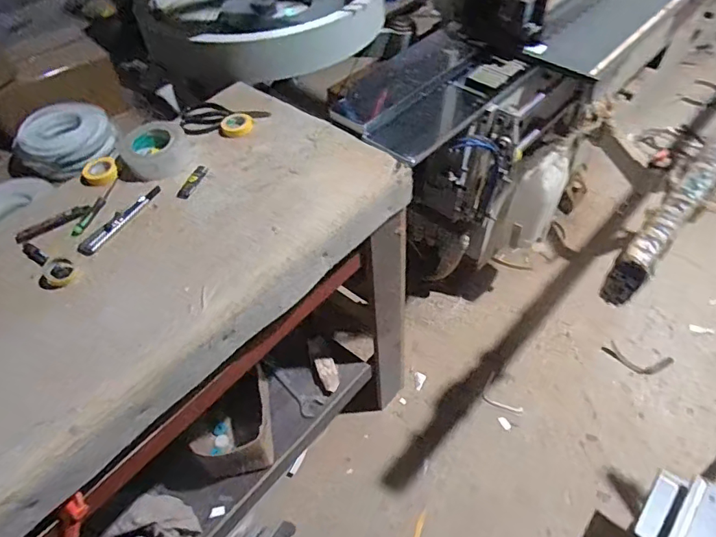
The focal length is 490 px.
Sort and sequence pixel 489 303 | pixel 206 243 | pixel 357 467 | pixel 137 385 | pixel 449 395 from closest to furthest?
1. pixel 137 385
2. pixel 206 243
3. pixel 357 467
4. pixel 449 395
5. pixel 489 303

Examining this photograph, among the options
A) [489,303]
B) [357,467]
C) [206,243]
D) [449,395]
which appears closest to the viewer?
[206,243]

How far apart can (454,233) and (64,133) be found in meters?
1.78

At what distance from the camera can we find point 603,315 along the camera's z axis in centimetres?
186.5

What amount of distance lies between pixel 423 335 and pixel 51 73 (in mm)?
1978

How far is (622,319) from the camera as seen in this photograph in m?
1.85

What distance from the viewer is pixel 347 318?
5.670 ft

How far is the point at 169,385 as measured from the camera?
0.73 metres

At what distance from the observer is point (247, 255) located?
0.83 m

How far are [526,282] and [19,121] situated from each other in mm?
2355

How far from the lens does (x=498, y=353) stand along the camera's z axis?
5.897ft

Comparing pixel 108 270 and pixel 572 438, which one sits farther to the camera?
pixel 572 438

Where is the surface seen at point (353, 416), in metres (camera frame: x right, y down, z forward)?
(-0.013, 0.494, 1.619)

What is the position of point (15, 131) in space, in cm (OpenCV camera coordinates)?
(-153.9, -61.3, 226.8)

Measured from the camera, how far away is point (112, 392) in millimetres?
675

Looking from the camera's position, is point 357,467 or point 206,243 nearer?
point 206,243

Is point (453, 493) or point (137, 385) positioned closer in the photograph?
point (137, 385)

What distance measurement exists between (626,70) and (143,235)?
2028 mm

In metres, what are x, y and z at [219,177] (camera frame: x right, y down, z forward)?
(-0.269, -0.176, 0.972)

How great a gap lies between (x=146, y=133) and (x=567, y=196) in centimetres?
183.8

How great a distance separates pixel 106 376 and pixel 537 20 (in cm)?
118.8

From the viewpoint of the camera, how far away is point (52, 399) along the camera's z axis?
68.7 centimetres

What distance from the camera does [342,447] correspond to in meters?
1.56
